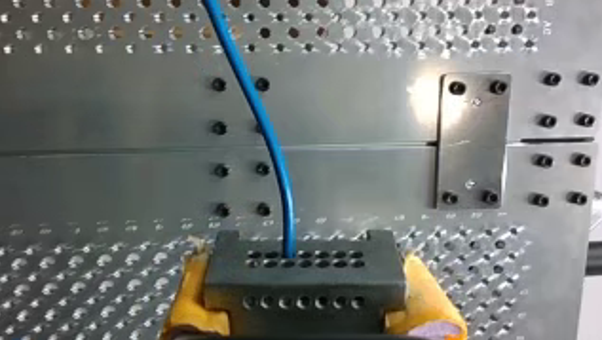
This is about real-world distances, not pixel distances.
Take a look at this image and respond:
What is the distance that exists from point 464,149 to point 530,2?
0.366ft

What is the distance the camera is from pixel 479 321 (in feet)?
1.490

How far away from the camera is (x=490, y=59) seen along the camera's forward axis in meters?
0.419

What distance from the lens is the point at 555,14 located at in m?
0.418

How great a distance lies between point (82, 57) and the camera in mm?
391

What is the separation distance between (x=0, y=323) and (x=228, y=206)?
18.9 cm

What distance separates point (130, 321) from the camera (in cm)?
42.6

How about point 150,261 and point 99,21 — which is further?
point 150,261

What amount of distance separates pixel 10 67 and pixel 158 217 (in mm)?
140

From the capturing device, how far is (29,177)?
0.401 metres

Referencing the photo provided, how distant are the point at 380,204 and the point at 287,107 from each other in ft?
0.331

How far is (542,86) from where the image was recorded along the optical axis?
16.79 inches

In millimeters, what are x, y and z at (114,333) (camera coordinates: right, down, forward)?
(-141, 123, 426)

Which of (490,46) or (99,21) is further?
(490,46)

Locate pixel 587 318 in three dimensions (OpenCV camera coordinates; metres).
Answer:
(0.248, 0.128, 0.493)

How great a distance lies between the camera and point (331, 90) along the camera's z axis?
0.412 metres

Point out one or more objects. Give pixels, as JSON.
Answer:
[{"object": "grey connector block", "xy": [304, 272]}, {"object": "blue cable", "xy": [255, 107]}]
